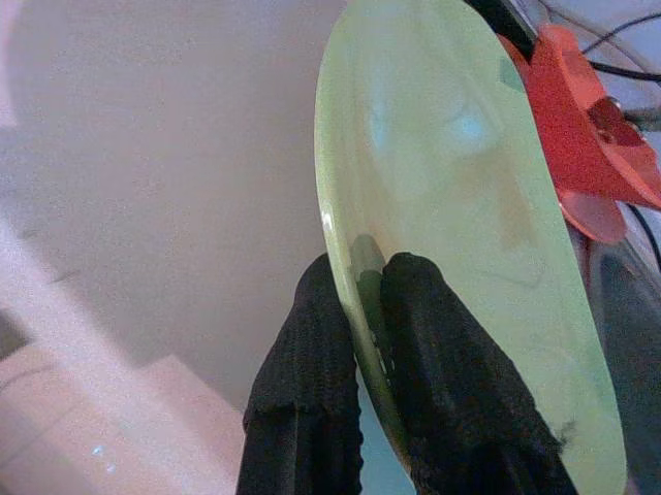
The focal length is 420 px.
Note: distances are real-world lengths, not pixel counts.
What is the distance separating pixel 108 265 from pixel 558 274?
206 millimetres

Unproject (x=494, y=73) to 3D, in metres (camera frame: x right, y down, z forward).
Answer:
(0.073, -0.080, 0.191)

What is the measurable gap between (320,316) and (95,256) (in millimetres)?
63

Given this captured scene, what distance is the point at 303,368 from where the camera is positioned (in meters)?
0.065

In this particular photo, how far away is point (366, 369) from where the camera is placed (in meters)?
0.073

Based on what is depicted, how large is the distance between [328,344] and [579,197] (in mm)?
354

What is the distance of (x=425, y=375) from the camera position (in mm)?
65

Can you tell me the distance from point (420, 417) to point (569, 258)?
189 millimetres

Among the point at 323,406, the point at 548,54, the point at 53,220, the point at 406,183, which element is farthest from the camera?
the point at 548,54

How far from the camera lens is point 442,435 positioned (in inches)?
2.36

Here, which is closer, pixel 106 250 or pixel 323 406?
pixel 323 406

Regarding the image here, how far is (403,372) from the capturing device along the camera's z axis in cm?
7.0

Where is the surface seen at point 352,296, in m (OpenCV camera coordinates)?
(0.003, 0.009, 0.076)

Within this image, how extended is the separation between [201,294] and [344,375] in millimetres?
58

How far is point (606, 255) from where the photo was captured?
41.2cm

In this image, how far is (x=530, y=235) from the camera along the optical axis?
213 mm

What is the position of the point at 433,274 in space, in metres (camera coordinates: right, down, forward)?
(0.019, 0.005, 0.080)

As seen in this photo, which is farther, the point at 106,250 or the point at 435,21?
the point at 435,21

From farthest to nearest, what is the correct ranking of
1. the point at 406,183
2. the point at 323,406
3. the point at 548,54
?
the point at 548,54, the point at 406,183, the point at 323,406

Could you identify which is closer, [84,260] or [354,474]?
[354,474]

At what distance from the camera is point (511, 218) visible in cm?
20.1

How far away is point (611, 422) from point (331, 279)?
0.634 feet

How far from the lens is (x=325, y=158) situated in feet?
0.263
